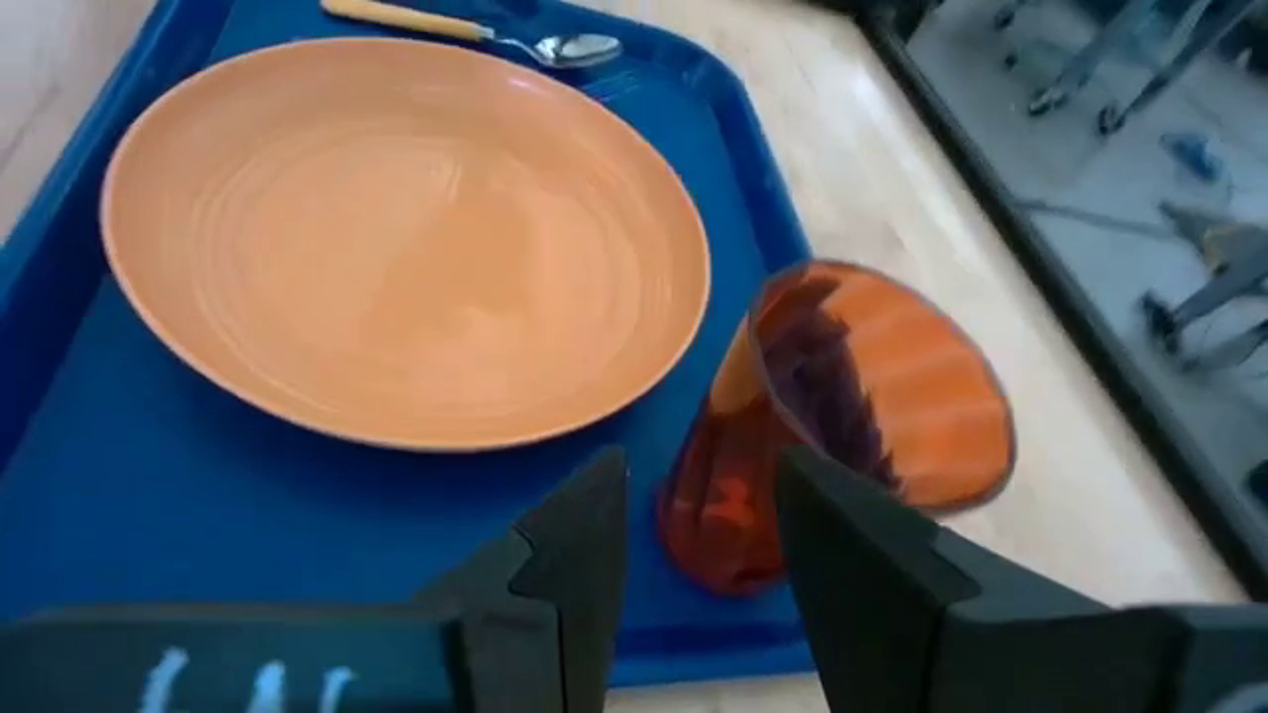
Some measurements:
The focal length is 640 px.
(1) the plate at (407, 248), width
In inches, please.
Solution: Approximately 9.1 inches
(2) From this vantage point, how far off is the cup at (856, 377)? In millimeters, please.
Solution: Approximately 216 millimeters
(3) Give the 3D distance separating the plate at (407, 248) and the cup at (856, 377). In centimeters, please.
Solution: Approximately 20.9 centimeters
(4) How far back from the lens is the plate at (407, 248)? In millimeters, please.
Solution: Approximately 299 millimeters
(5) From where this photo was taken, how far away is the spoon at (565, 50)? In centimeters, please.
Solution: Approximately 43.5 centimeters
